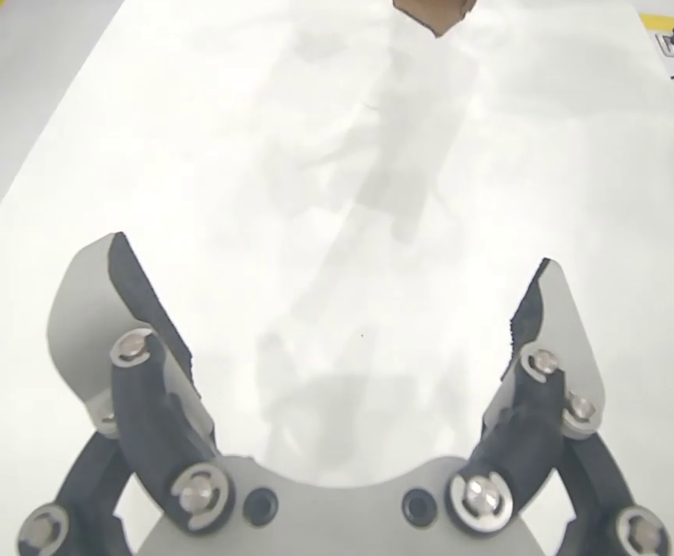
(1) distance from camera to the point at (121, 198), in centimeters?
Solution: About 29.1 cm.
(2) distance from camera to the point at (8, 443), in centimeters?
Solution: About 22.2 cm.
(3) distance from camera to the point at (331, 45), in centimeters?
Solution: About 35.4 cm.
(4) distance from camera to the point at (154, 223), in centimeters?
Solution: About 28.0 cm.
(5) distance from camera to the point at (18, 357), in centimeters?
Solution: About 24.3 cm.
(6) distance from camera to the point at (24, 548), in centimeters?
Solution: About 6.1 cm.
